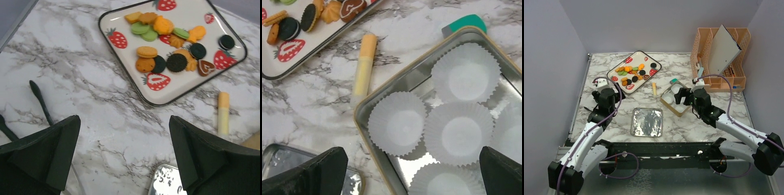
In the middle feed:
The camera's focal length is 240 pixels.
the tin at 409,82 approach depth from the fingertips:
6.2 in
